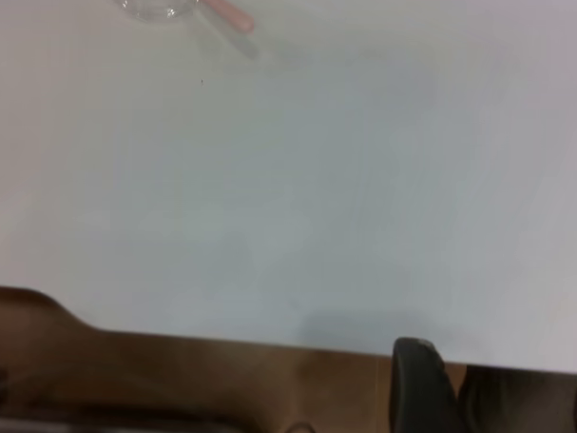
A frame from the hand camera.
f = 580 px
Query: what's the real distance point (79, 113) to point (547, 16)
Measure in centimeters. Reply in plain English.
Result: 38.4 cm
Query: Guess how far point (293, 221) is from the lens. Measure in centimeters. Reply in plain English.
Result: Estimated at 45.0 cm.
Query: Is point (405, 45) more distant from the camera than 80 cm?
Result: No
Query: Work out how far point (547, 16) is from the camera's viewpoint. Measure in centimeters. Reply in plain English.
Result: Close to 48.0 cm.
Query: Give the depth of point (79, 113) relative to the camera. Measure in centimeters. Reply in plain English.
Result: That's 45.7 cm.
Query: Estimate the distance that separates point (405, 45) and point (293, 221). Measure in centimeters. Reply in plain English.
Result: 17.0 cm or so.
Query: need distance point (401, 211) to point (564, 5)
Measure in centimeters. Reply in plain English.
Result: The distance is about 21.9 cm.
